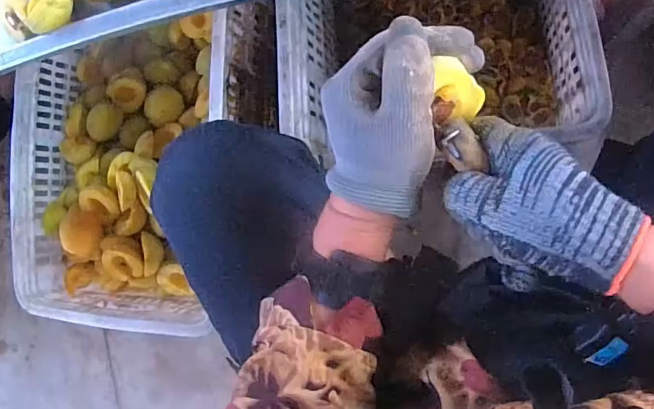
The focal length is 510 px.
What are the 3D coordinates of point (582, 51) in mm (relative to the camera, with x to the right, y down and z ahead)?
(283, -172, 503)

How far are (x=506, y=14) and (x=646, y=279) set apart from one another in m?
0.606

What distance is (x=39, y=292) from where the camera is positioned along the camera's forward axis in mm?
684

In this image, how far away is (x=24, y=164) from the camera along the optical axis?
2.198 feet

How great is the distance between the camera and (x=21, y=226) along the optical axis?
66.5 centimetres

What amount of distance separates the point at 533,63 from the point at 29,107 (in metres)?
0.758

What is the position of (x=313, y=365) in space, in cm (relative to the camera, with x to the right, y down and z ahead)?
(-0.9, 10.1, 31.1)

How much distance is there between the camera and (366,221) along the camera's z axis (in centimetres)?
31.4

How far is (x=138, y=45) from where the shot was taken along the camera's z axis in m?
0.771

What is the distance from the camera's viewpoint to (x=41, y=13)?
0.420 m

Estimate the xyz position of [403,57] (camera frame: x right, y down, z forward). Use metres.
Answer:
(0.040, -0.077, 0.258)

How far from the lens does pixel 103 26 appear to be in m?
0.417

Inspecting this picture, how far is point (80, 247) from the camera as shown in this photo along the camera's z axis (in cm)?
65.7

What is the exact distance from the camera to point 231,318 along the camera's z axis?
0.418 m
